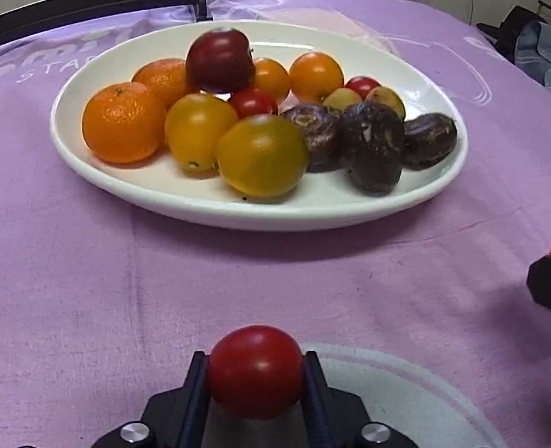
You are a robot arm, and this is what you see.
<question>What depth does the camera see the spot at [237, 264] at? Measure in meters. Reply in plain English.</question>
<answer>0.160 m from the camera.</answer>
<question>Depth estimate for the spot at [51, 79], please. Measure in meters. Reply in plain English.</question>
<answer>Its depth is about 0.269 m.</answer>
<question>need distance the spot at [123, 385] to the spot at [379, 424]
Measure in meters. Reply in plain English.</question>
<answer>About 0.093 m, straight-line.</answer>
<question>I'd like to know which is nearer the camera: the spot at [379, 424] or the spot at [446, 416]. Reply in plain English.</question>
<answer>The spot at [379, 424], I think.</answer>
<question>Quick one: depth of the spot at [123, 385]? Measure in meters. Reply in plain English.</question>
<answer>The spot at [123, 385] sits about 0.118 m away.</answer>
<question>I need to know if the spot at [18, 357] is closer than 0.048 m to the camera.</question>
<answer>no</answer>
